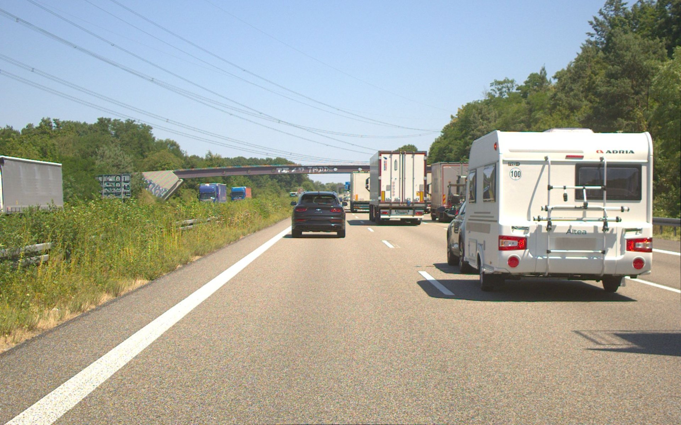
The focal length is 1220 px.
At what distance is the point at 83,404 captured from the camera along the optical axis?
8.88 m

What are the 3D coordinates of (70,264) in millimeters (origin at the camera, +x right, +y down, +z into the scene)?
(-3850, 797, 17494)

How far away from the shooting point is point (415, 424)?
8166 millimetres

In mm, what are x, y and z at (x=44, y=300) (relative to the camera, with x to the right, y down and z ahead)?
(-3958, 1231, 16354)

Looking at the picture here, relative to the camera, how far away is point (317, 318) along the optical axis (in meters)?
15.1

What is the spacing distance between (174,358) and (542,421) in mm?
4287

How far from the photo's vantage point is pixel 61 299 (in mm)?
15879

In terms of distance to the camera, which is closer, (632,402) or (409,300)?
(632,402)

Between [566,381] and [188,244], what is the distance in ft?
64.5

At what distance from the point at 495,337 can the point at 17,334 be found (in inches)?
201

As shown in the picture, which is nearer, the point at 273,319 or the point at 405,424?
the point at 405,424

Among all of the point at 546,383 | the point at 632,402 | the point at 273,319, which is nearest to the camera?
the point at 632,402

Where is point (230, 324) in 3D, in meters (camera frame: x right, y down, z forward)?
(-1.27, 1.37, 14.39)

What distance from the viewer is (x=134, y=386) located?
31.6ft

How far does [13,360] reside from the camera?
1115cm

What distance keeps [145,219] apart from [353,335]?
14.5 metres

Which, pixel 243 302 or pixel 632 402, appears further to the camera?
pixel 243 302

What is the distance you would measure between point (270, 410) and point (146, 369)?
2312 millimetres

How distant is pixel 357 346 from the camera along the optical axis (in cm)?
1234

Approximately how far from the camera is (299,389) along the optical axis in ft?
31.5

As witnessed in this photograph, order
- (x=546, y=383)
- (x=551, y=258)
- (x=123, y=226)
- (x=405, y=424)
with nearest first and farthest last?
(x=405, y=424) < (x=546, y=383) < (x=551, y=258) < (x=123, y=226)

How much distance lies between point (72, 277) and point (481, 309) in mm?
5987

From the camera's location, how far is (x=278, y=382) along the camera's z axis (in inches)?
390
